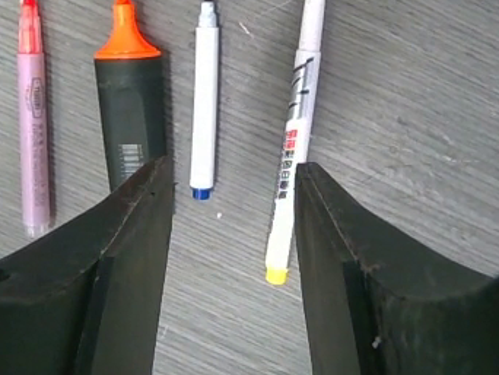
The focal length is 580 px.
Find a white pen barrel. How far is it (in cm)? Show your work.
Location: (207, 35)
Endpoints: (201, 197), (208, 28)
Size in pixels = √((208 - 201)² + (197 - 28)²) = 169 px
True size ≈ 7.0 cm
Depth = focal length × true size / size in pixels = 580 × 7.0 / 169 = 24.0 cm
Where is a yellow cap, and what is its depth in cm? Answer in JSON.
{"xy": [275, 276], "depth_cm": 24.3}
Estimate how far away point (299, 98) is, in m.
0.23
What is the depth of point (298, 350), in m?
0.26
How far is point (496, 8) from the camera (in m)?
0.23
